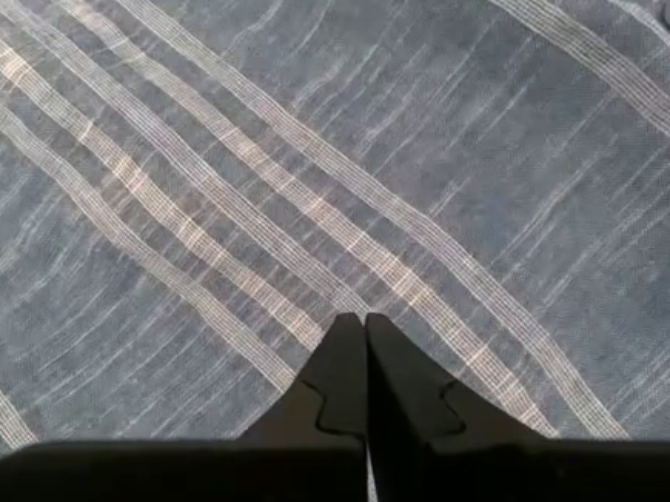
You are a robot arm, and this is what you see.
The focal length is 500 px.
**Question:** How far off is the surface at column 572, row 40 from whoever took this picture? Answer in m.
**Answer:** About 0.164 meters

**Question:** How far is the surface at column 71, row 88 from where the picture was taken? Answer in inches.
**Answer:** About 7.3 inches

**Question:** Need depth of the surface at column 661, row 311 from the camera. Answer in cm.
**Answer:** About 15.6 centimeters

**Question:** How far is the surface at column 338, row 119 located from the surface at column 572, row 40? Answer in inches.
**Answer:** About 3.1 inches

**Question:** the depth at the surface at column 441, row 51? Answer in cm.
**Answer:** About 17.2 centimeters

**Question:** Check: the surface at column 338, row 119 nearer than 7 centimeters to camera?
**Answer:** No

